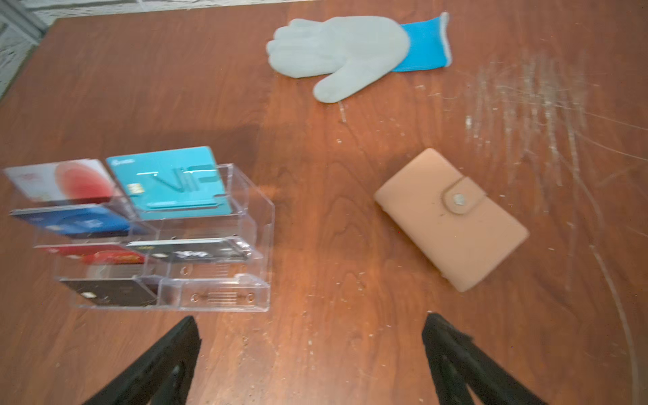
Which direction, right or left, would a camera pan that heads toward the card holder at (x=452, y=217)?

right

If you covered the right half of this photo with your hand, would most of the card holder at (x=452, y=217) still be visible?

no

